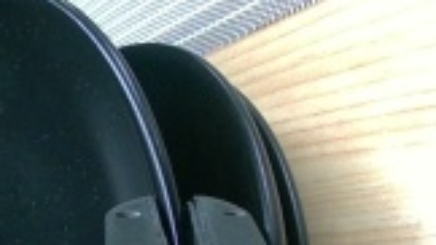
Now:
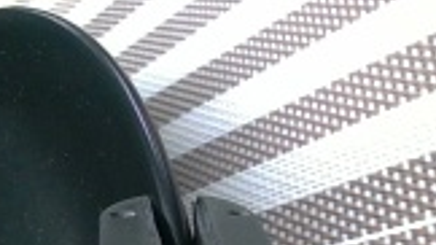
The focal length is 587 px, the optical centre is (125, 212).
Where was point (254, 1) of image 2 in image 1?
out of view
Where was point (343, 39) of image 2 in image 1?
out of view
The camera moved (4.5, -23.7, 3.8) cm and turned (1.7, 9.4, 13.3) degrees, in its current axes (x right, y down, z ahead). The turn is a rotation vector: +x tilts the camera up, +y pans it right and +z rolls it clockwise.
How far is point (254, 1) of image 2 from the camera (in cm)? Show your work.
Match in image 1: out of view, so can't triangulate
Depth by eye ≈ 14.6 cm
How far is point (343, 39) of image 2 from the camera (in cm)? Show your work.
Match in image 1: out of view, so can't triangulate
Depth by eye ≈ 12.3 cm
